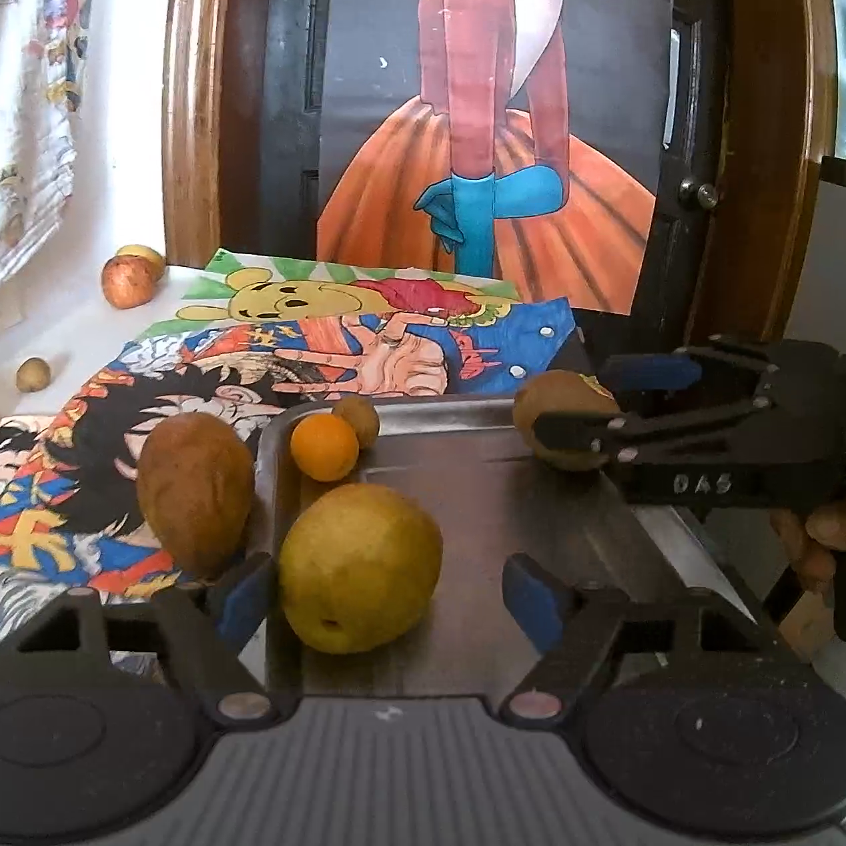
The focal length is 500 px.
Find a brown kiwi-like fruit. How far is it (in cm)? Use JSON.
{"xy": [196, 490], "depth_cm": 17.4}
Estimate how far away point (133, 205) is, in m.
0.511
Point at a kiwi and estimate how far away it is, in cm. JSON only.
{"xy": [544, 397], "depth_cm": 22.3}
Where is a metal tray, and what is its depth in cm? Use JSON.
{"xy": [493, 486], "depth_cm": 24.0}
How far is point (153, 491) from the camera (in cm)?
17.5
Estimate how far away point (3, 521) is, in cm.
18.7
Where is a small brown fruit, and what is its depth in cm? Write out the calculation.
Position in the image: (357, 416)
Edges: (345, 397), (376, 438)
Size in pixels = √((376 - 345)² + (438 - 397)²) = 51 px
Actual size ≈ 2.7 cm
Distance from the camera = focal length × actual size / size in pixels = 500 × 2.7 / 51 = 26.5 cm
